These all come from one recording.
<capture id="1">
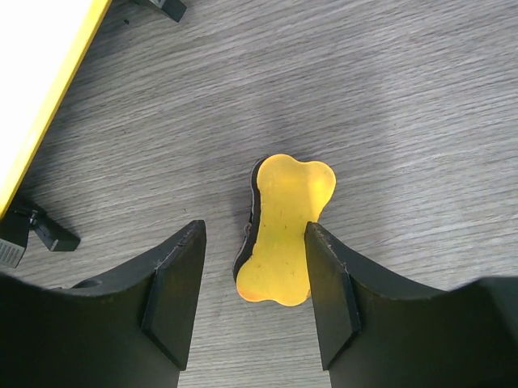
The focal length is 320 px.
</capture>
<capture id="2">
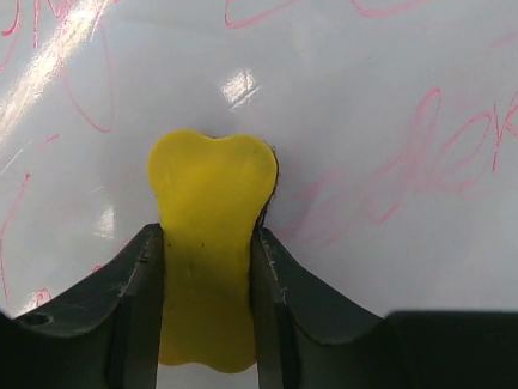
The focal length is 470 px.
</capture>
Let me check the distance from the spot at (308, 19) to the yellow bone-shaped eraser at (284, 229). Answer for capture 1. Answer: 10.7 cm
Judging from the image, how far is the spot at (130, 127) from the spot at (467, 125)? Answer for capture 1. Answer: 17.6 cm
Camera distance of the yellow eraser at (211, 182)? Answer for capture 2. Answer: 12.9 cm
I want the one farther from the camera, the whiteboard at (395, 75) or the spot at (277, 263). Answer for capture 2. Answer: the whiteboard at (395, 75)
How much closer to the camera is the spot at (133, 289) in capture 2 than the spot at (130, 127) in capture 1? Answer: 9.2 cm
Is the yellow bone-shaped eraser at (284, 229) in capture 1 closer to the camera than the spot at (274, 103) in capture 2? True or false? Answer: true
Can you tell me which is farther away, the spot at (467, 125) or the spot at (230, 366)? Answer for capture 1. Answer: the spot at (230, 366)
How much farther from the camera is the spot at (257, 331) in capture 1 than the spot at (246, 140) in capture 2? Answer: 4.9 cm
